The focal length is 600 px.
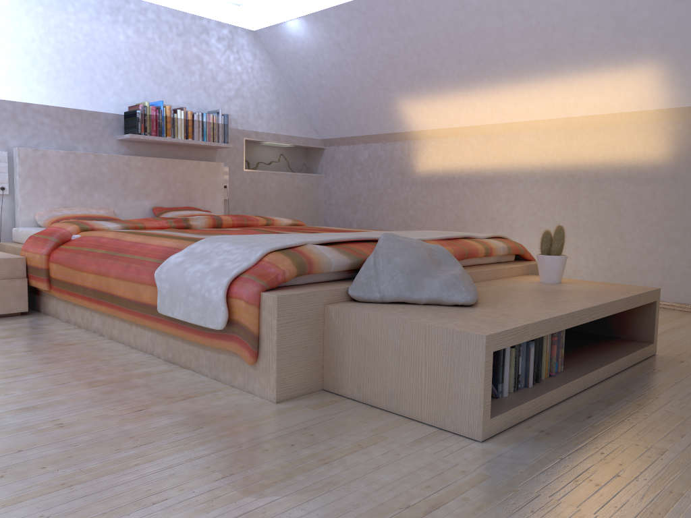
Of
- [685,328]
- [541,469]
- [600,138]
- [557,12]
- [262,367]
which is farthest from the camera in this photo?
[600,138]

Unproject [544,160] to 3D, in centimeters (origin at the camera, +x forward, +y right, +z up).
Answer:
(453, 151, 74)

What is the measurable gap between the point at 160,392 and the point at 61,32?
10.9ft

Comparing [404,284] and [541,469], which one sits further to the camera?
[404,284]

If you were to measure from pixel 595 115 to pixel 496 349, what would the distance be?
3.09 meters

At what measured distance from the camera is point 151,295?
243cm

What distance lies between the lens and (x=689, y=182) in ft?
12.6

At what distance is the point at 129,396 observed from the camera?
6.57ft

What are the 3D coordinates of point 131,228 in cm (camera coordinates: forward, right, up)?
(356, -127, 18)

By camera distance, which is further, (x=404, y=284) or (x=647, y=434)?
(x=404, y=284)

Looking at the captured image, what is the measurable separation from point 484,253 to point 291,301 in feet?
4.43

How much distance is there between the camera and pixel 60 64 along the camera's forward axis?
4.26 meters

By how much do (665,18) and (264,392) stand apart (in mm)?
3156

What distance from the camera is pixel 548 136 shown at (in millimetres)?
4491

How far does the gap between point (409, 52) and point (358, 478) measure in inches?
153

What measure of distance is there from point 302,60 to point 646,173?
3019 mm

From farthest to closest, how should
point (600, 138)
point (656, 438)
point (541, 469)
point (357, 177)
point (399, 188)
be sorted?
point (357, 177) → point (399, 188) → point (600, 138) → point (656, 438) → point (541, 469)

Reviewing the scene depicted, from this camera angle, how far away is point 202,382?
218cm

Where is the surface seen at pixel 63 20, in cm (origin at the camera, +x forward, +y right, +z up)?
(425, -201, 170)

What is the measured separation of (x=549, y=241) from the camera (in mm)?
2825

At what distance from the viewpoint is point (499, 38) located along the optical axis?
4.13m

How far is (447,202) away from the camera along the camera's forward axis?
5.16 m

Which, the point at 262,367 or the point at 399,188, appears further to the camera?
the point at 399,188
